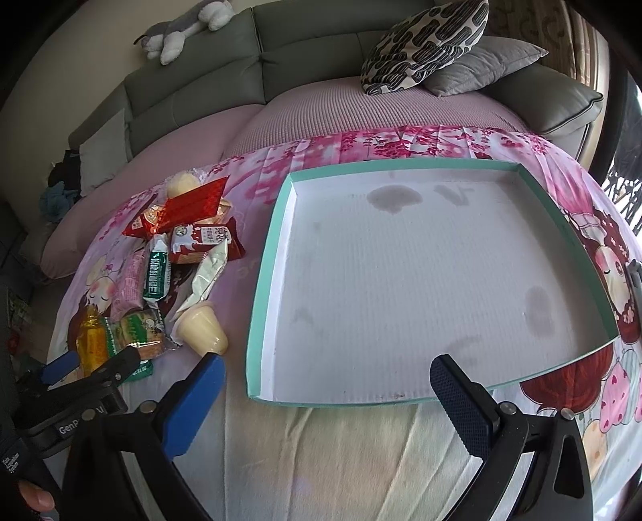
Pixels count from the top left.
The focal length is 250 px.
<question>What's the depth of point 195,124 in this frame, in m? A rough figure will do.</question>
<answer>About 0.74 m from the camera.</answer>
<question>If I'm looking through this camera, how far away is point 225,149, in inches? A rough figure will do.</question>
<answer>20 in or so.</answer>
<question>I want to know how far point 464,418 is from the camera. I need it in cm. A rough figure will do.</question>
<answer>I'd estimate 7 cm.</answer>
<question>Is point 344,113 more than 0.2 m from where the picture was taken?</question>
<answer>yep</answer>
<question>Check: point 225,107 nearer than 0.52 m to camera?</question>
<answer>nope</answer>
